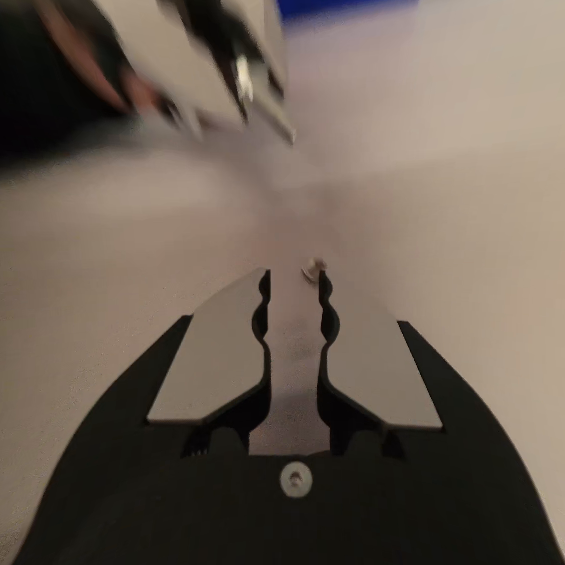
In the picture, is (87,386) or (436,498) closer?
(436,498)

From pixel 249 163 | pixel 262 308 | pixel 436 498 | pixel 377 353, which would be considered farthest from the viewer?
pixel 249 163

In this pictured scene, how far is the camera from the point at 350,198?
0.195m

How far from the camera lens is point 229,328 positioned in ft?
0.285

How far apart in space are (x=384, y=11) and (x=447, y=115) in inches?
5.94

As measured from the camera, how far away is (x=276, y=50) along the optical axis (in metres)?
0.117

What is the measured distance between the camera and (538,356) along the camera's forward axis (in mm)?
142

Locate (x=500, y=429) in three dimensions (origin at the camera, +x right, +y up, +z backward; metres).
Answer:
(0.050, -0.033, -0.059)

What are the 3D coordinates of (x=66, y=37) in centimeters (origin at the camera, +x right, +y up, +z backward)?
(-12.1, 13.7, -16.3)

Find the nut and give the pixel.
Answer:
(312,272)

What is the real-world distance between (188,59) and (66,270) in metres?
0.168

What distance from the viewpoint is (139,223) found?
0.691 ft

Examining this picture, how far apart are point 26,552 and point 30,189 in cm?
28.3

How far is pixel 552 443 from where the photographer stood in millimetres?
127

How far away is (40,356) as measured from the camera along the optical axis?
7.09 inches

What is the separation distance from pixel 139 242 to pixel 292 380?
5.77 inches

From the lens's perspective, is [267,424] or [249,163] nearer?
[267,424]

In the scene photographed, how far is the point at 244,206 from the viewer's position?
0.204 meters
